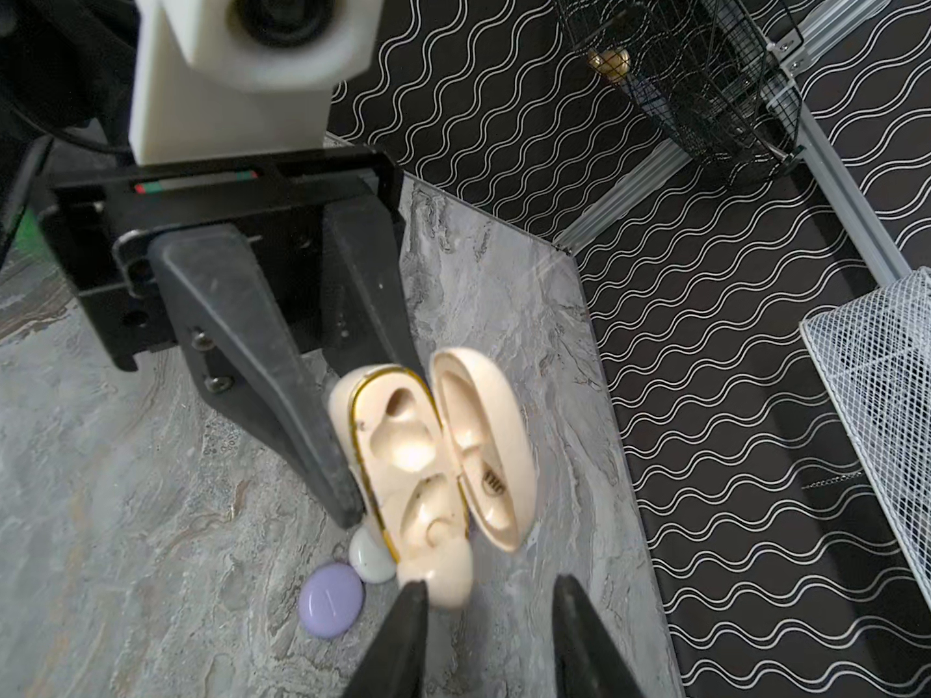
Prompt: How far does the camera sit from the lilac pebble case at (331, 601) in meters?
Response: Close to 0.338 metres.

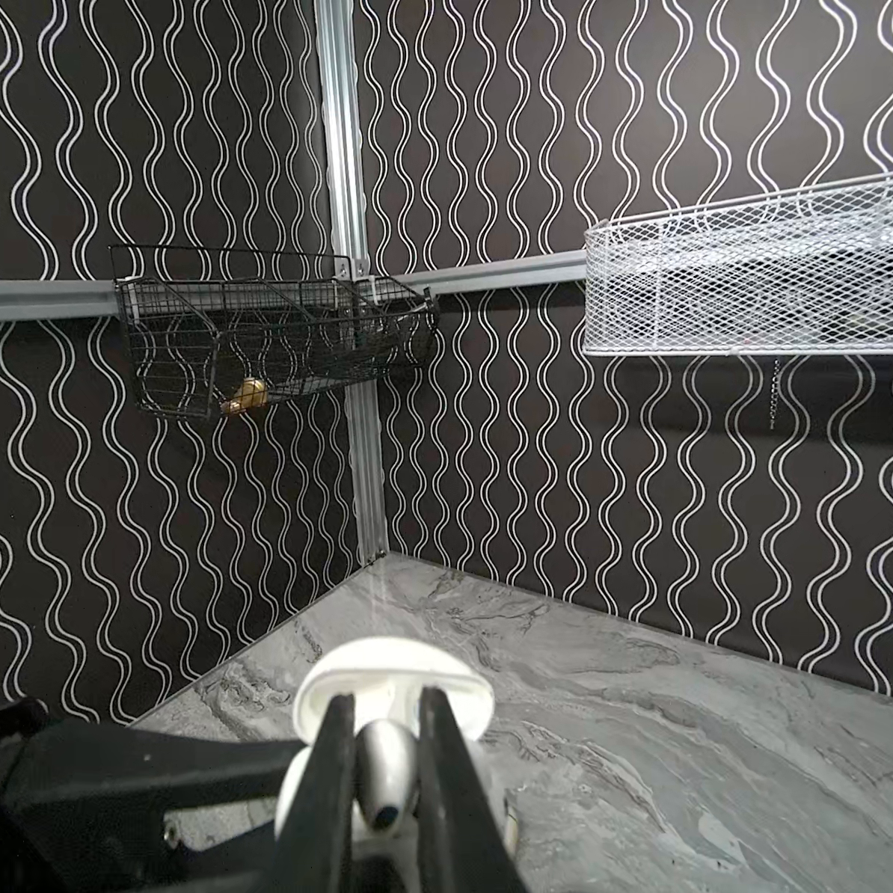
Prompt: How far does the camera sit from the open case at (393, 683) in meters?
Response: Close to 0.114 metres.

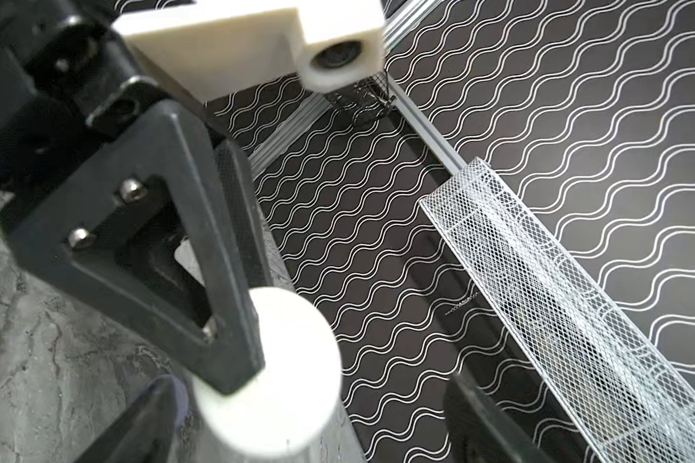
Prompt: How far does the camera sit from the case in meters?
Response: Close to 0.104 metres.

